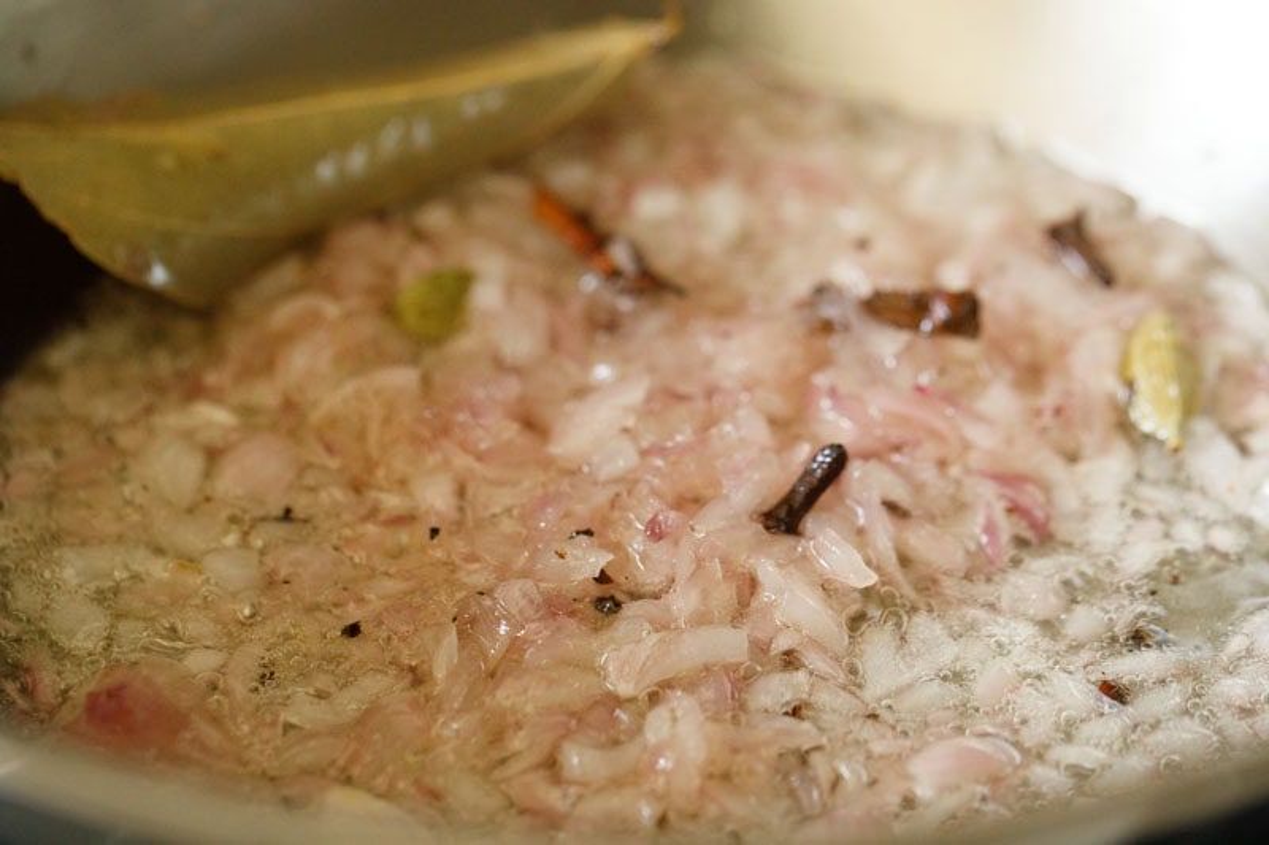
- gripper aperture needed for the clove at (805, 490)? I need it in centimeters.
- 0.4 cm
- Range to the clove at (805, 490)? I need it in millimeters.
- 206 mm
